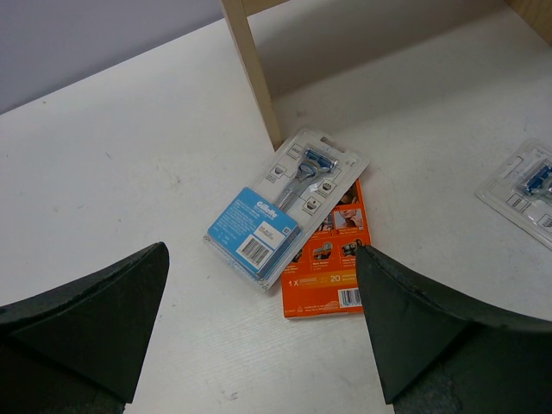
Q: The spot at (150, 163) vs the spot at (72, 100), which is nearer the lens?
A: The spot at (150, 163)
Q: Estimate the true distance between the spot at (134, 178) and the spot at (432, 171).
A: 15.5 inches
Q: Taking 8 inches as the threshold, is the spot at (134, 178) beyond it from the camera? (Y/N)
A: Y
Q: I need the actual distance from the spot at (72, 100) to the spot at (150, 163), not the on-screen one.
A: 8.8 inches
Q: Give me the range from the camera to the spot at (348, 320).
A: 13.9 inches
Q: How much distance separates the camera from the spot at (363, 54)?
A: 19.3 inches
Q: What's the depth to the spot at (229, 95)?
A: 20.0 inches
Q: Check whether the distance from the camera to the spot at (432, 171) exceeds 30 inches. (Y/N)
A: N
